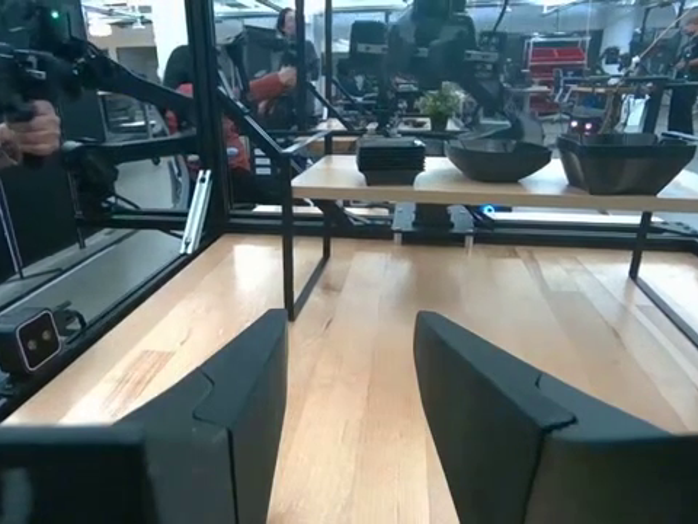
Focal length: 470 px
### Compared with the surface at 368,280, is the surface at 252,499 closer to the camera? Answer yes or no.
Yes

### dist the surface at 598,252 to the surface at 499,427?
723 millimeters

### What's the camera depth reading for the surface at 598,252?
711 millimeters

### Along the viewing direction, how far away is the surface at 535,352?
461 millimeters

### For this image, determine the depth of the surface at 499,427.
71 millimeters

